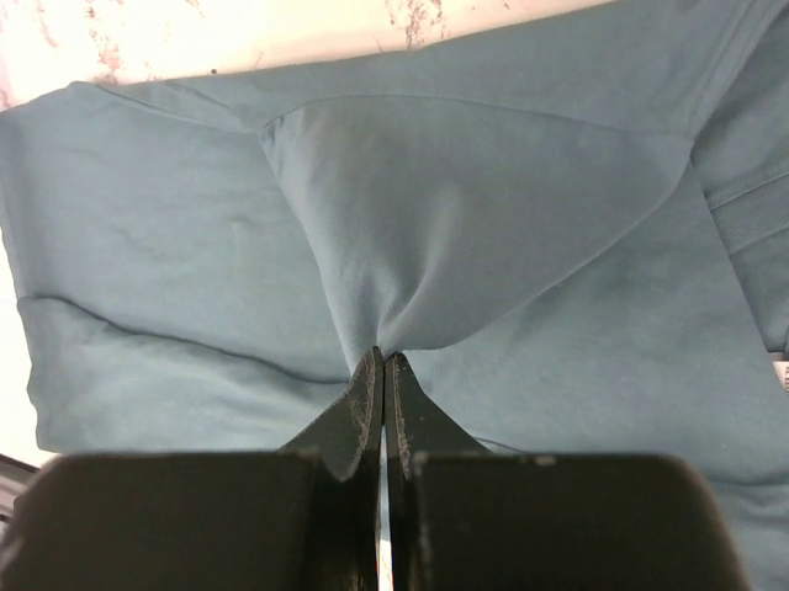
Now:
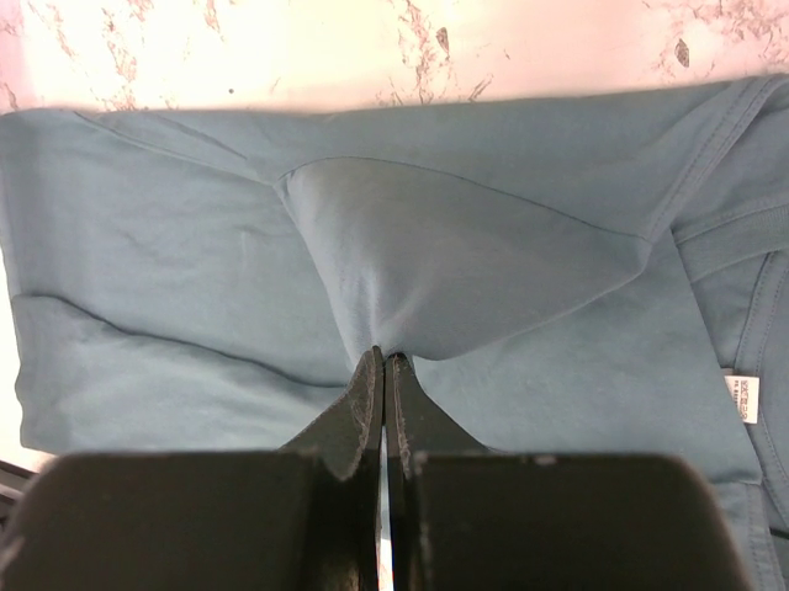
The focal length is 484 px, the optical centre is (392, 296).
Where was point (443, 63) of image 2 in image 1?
[435, 20]
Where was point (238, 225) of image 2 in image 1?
[229, 215]
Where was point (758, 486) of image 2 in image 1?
out of view
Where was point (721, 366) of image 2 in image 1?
[769, 350]
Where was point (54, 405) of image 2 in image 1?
[65, 408]
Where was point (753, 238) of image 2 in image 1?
out of view
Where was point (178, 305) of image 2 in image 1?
[175, 302]
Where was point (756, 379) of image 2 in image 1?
out of view
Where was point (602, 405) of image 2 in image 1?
[628, 398]
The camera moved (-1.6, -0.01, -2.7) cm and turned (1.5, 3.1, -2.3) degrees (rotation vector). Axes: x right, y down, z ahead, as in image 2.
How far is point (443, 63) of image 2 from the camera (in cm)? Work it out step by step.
In image 1: (435, 20)
Lens distortion: small
With the camera's turn undone = (435, 20) rotated by (-1.5, -3.1, 2.3) degrees = (419, 39)
Disparity in x = 419 - 443 = -24 px
Pixels from centre = 419 - 392 = 27 px
Depth = (focal length × move right - pixels from centre × move ahead) / disparity = (484 × (-1.6) - 27 × (-2.7)) / (-24) = (-774.4 - (-72.9)) / (-24) = -701.5 / (-24) = 29.2 cm
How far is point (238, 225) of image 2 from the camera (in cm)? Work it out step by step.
In image 1: (229, 215)
Lens distortion: small
With the camera's turn undone = (229, 215) rotated by (-1.5, -3.1, 2.3) degrees = (203, 219)
Disparity in x = 203 - 238 = -35 px
Pixels from centre = 203 - 392 = -189 px
Depth = (focal length × move right - pixels from centre × move ahead) / disparity = (484 × (-1.6) - (-189) × (-2.7)) / (-35) = (-774.4 - 510.3) / (-35) = -1284.7 / (-35) = 36.7 cm
